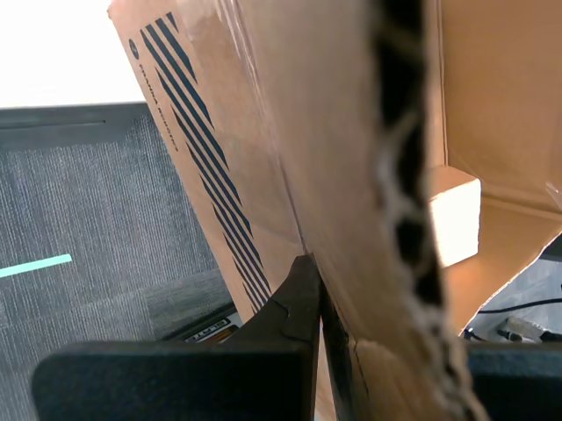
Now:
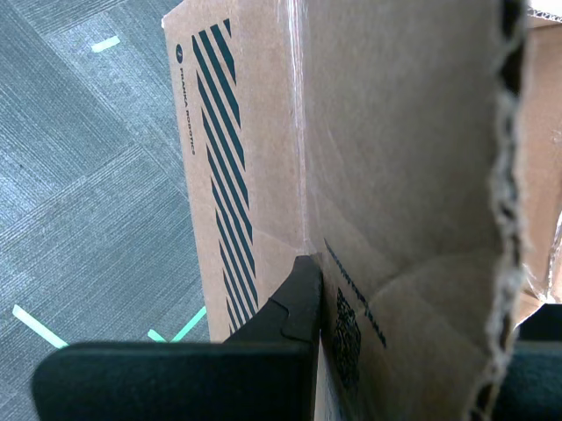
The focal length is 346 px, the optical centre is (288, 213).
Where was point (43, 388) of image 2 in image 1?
on the gripper
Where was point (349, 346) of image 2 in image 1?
on the gripper
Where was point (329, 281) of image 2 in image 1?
on the gripper
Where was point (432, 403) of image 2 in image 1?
on the gripper
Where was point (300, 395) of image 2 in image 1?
on the gripper
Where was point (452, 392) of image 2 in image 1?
on the gripper
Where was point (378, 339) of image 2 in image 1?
on the gripper
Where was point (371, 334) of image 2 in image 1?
on the gripper
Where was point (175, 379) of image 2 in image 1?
on the gripper
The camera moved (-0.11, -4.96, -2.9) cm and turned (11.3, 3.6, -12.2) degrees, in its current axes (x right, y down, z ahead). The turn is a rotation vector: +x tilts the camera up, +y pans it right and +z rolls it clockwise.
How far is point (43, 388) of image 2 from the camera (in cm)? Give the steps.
In image 1: it moves with the camera, so can't triangulate
Depth ≈ 3.4 cm
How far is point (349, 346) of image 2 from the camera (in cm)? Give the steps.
In image 1: it moves with the camera, so can't triangulate
Depth ≈ 7.4 cm
